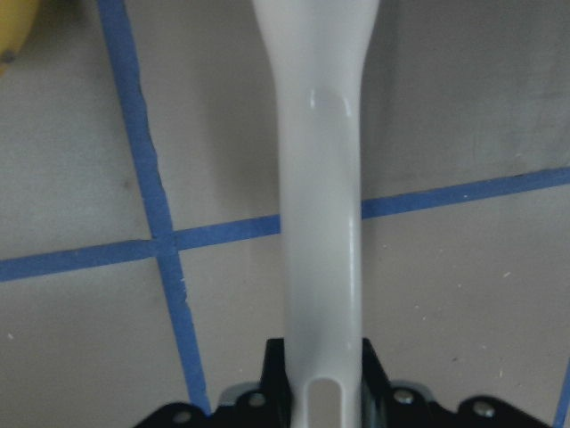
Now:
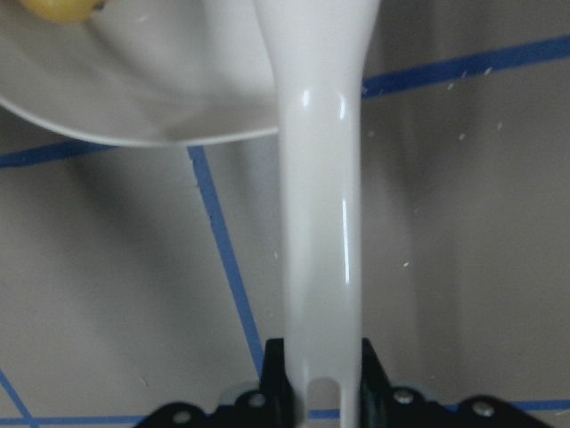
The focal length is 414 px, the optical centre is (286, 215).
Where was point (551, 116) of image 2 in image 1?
[66, 324]
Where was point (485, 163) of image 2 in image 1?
[8, 372]
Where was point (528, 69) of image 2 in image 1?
[22, 281]
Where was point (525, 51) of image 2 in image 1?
[12, 264]
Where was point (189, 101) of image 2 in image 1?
out of view
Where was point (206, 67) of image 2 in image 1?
out of view
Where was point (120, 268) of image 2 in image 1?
out of view
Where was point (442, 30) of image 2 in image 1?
out of view
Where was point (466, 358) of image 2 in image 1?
out of view
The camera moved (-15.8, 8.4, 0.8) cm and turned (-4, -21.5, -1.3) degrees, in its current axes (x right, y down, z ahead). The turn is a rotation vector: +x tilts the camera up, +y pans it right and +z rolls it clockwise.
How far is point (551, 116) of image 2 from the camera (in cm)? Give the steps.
Match in image 1: (66, 324)
Lens distortion: small
With the camera's turn undone = (66, 324) rotated by (4, 21.5, 1.3) degrees = (239, 280)
Shift in x = 239 - 551 = -312 px
Pixels from centre = 239 - 286 = -47 px
Depth = (focal length × move right - pixels from centre × move ahead) / shift = (414 × (-15.8) - (-47) × 0.8) / (-312) = (-6541.2 - (-37.6)) / (-312) = -6503.6 / (-312) = 20.8 cm
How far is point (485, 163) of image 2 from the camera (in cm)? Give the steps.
Match in image 1: (8, 372)
Lens distortion: small
With the camera's turn undone = (8, 372) rotated by (4, 21.5, 1.3) degrees = (196, 315)
Shift in x = 196 - 485 = -289 px
Pixels from centre = 196 - 286 = -90 px
Depth = (focal length × move right - pixels from centre × move ahead) / shift = (414 × (-15.8) - (-90) × 0.8) / (-289) = (-6541.2 - (-72)) / (-289) = -6469.2 / (-289) = 22.4 cm
